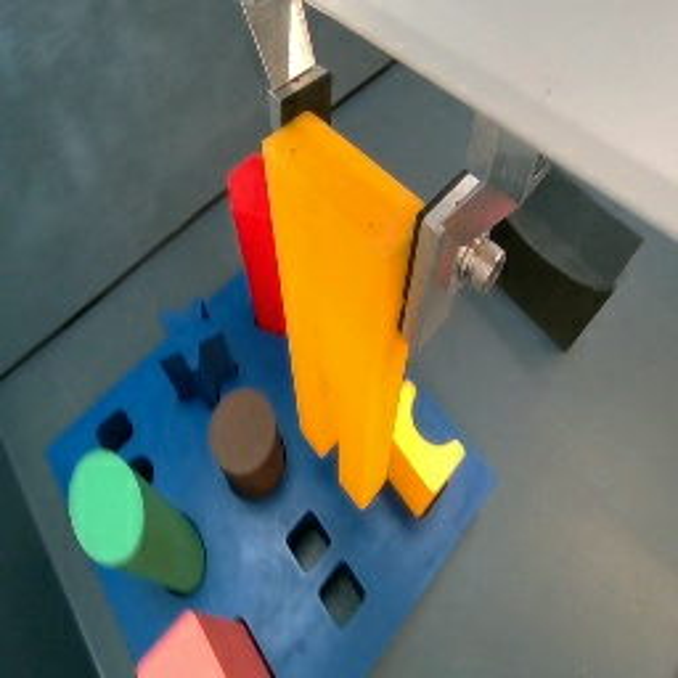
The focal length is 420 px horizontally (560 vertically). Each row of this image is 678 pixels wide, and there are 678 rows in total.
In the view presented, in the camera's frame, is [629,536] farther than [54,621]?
Yes

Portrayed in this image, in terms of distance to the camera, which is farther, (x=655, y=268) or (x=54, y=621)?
(x=655, y=268)

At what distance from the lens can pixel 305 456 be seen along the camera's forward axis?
0.294 metres

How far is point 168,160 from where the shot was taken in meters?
0.413

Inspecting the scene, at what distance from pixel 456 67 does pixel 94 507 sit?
7.61 inches

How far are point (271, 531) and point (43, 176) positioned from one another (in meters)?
0.309

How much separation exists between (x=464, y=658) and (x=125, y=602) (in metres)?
0.231

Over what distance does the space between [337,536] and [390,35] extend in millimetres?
242

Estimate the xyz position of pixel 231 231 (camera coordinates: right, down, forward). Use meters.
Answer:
(-0.104, -0.086, 0.433)

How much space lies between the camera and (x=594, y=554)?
316 millimetres

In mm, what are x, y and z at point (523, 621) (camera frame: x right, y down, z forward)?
(140, 153, 300)

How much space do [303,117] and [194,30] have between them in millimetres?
343

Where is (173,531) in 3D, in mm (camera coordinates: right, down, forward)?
(-84, 75, 219)

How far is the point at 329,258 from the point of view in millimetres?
136

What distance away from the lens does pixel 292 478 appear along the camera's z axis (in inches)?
11.41

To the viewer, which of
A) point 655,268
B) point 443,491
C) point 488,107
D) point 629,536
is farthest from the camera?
point 655,268

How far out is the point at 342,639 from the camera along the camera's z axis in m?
0.254

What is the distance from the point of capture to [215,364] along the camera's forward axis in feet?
0.966

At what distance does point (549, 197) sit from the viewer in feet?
1.386

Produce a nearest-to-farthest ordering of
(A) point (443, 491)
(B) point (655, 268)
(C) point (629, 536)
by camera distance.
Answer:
(A) point (443, 491)
(C) point (629, 536)
(B) point (655, 268)

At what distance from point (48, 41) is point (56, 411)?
0.787 feet

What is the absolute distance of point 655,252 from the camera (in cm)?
42.4

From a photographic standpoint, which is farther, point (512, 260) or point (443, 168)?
point (443, 168)
